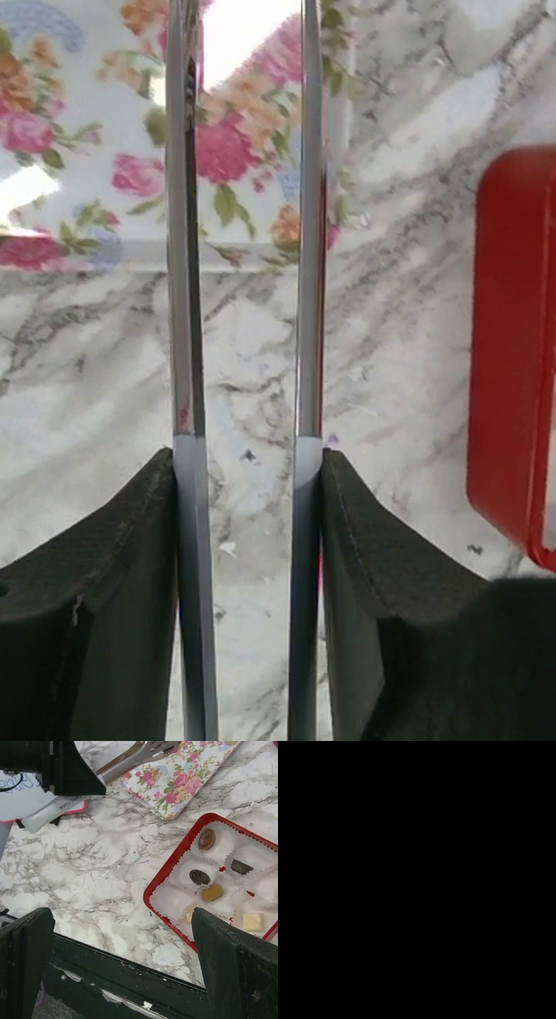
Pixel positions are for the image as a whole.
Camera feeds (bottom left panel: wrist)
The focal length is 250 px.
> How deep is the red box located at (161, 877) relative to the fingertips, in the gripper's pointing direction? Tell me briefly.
Approximately 20.1 centimetres.
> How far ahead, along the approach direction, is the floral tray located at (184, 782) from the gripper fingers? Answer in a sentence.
It's 39.0 centimetres.
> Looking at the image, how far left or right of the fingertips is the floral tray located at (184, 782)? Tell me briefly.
Should be 11.4 centimetres right.
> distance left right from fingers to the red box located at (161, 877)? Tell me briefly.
Approximately 6.0 centimetres right.
